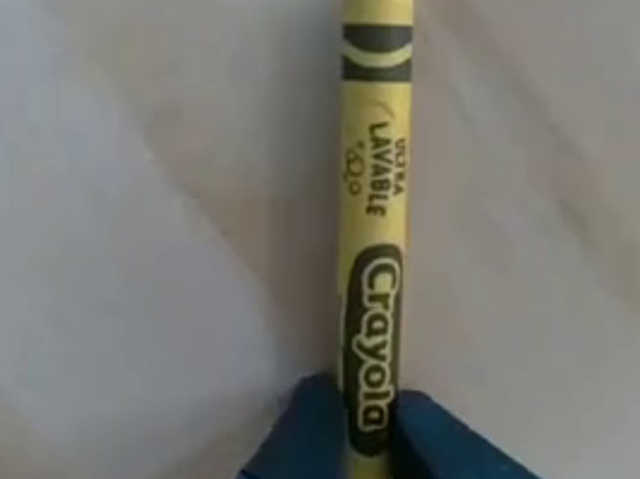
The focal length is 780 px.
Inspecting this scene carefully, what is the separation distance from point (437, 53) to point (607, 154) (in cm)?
2.3

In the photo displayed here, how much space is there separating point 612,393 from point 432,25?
5.1 cm

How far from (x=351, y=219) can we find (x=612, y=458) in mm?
48

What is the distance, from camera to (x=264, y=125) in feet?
0.307

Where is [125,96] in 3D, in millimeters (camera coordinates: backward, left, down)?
(-94, 23, -17)

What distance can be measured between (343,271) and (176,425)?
1.34 inches

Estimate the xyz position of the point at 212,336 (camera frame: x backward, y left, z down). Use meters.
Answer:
(-0.101, 0.014, 0.013)

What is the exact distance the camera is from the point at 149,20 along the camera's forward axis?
0.301 feet

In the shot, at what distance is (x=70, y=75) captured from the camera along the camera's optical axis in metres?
0.094

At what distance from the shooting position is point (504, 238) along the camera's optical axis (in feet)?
0.311

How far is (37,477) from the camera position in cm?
10.8

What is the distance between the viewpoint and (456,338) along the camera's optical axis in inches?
3.87

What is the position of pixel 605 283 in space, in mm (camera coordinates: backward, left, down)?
(-95, -35, 6)

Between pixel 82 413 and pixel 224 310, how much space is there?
26 mm

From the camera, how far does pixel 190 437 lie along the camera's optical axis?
105 mm

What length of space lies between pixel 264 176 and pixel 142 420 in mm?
38

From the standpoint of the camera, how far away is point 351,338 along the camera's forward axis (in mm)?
93

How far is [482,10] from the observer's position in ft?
0.291
